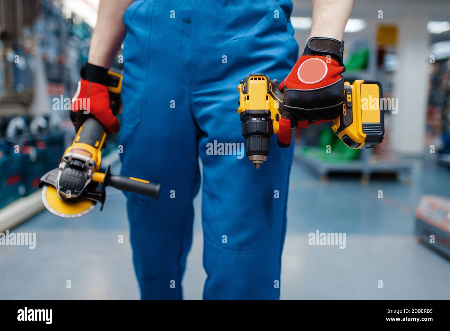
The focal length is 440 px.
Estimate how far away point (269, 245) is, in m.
0.694
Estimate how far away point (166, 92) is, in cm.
70.0
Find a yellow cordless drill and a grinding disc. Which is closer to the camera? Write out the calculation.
Yellow cordless drill: at (344, 126), depth ≈ 64.1 cm
Grinding disc: at (64, 205), depth ≈ 72.2 cm
Depths: 64.1 < 72.2
Closer: yellow cordless drill
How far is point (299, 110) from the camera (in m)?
0.617
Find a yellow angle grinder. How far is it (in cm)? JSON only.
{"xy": [85, 168], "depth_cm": 72.7}
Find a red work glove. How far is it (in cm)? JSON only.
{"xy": [312, 88], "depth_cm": 60.6}
